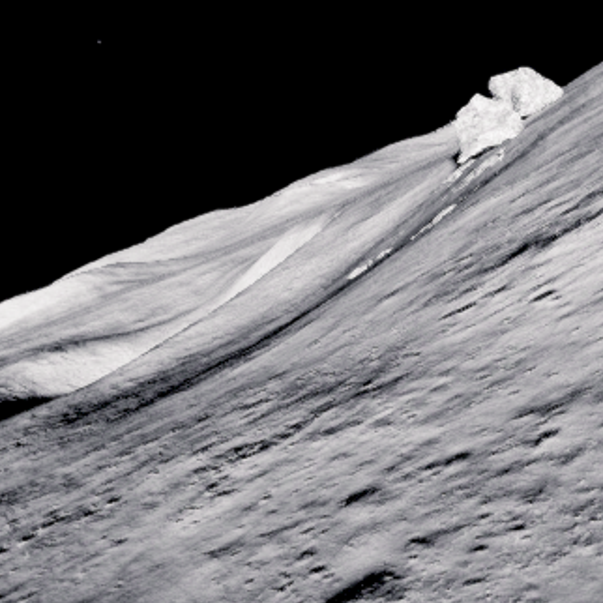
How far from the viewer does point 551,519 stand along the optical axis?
9793 millimetres

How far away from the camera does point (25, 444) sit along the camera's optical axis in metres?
51.0

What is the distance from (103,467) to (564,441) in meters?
23.3

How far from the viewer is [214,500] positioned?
703 inches

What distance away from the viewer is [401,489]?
1303cm

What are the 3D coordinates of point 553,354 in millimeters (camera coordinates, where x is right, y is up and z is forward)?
(6239, -1313, 14783)

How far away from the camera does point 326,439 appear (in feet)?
58.3

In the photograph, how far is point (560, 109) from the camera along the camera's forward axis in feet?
184

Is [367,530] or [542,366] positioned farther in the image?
[542,366]

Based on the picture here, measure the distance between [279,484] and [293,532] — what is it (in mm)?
2822

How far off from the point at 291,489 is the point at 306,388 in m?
7.61

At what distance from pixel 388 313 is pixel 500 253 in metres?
5.33

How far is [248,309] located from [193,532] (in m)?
55.7

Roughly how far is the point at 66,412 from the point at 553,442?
183ft

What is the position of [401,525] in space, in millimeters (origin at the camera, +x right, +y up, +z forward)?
(1964, -4370, 11827)

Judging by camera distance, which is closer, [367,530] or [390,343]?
[367,530]

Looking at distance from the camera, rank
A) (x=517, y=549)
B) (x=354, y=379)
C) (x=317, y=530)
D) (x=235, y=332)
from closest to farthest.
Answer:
(x=517, y=549)
(x=317, y=530)
(x=354, y=379)
(x=235, y=332)

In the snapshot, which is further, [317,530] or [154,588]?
[154,588]

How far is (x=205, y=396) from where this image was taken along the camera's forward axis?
109 ft

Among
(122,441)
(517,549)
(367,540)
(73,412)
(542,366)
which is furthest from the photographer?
(73,412)

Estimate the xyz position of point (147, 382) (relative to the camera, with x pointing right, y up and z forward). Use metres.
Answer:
(-14.95, -7.85, 58.56)

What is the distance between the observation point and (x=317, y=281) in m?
65.1

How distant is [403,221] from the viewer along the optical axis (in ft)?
201
